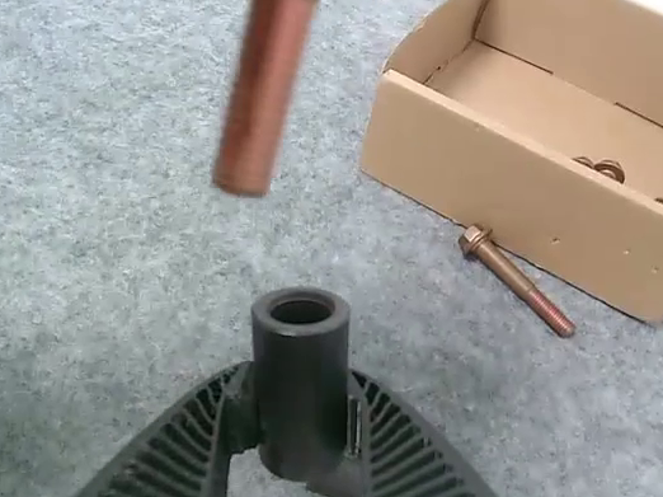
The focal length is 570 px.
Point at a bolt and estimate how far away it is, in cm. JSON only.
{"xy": [475, 242], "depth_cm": 30.5}
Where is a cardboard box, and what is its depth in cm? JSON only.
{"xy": [534, 73], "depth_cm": 42.3}
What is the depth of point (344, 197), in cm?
32.7
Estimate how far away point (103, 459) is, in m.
0.23
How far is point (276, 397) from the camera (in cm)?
11.7
